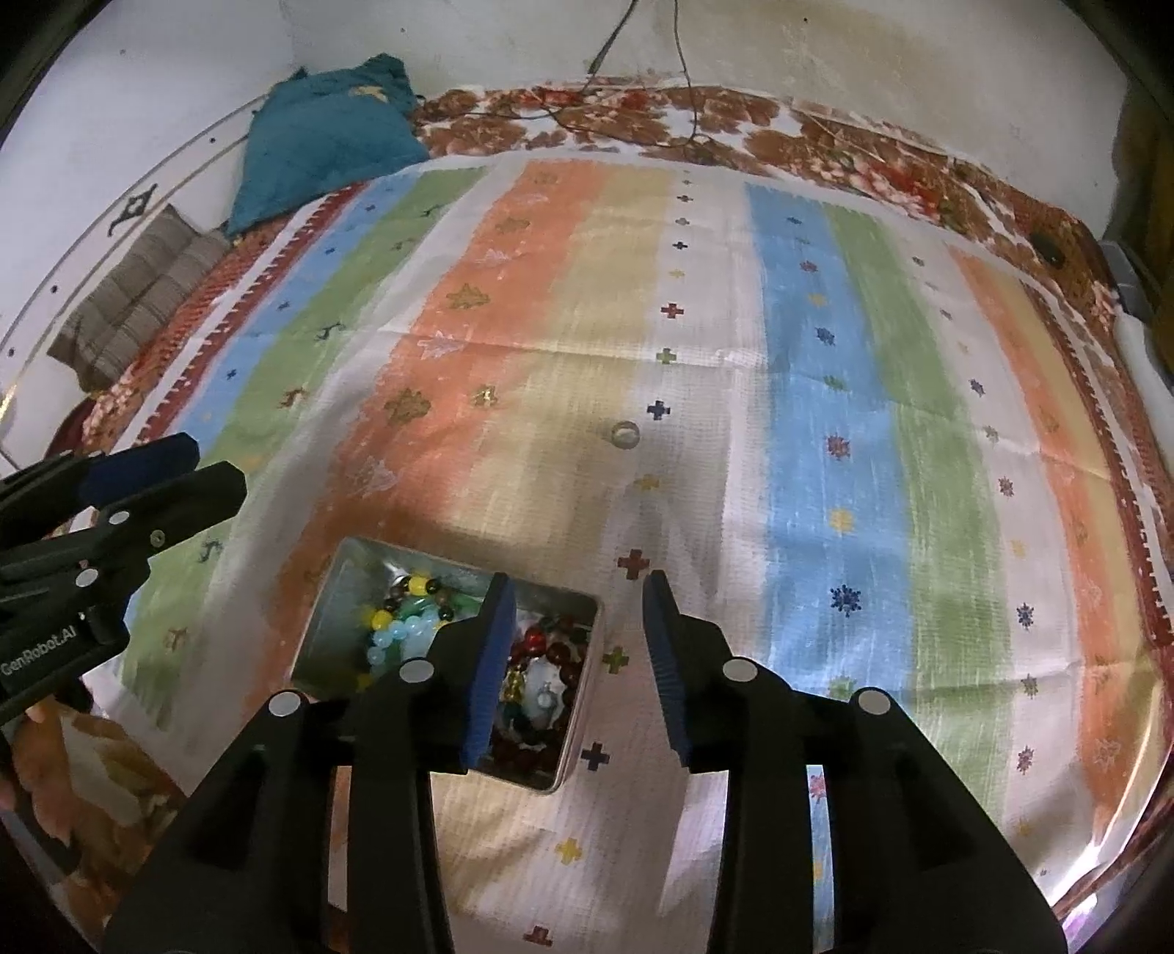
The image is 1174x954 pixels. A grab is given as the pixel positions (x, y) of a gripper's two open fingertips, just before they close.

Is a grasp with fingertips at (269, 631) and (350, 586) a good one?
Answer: No

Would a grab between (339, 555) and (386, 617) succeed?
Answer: Yes

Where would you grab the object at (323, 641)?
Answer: [[414, 522], [423, 617]]

